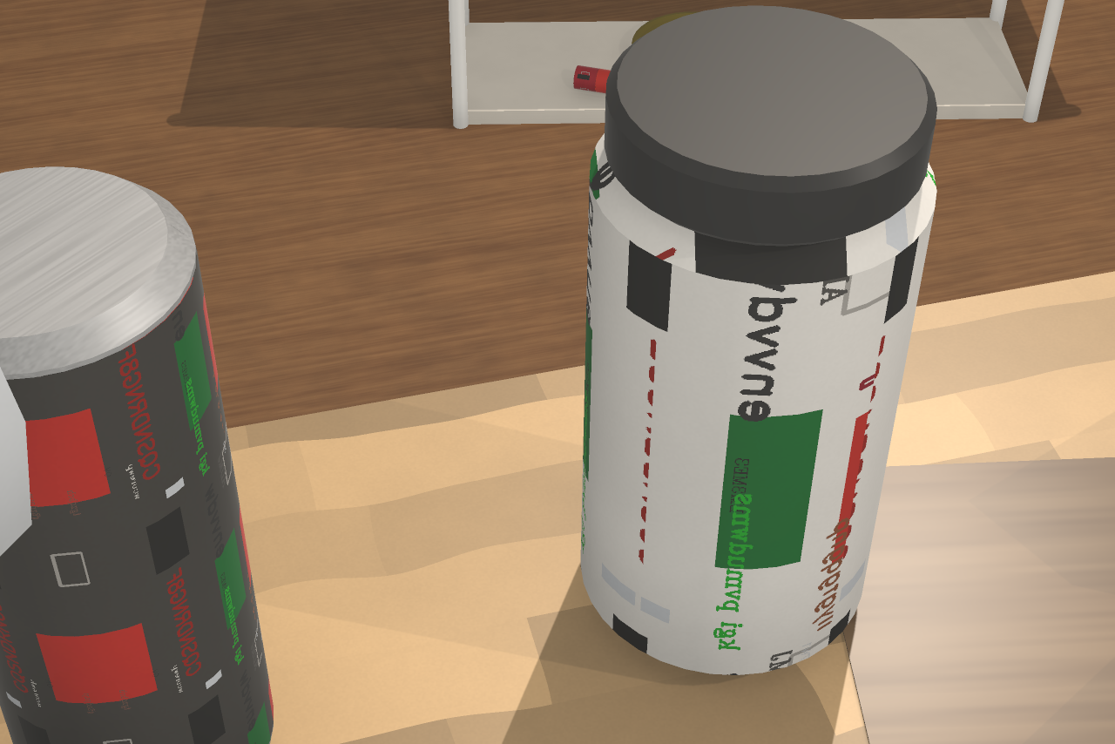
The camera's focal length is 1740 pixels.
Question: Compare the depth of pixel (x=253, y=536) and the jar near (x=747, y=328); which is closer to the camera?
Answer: The jar near (x=747, y=328)

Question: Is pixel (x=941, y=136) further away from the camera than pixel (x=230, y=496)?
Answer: Yes

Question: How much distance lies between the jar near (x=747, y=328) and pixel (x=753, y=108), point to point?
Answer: Approx. 3.9 cm

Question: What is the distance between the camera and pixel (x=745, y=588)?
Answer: Approx. 36.0 cm

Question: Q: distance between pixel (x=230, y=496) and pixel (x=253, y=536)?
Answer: Approx. 10.0 cm

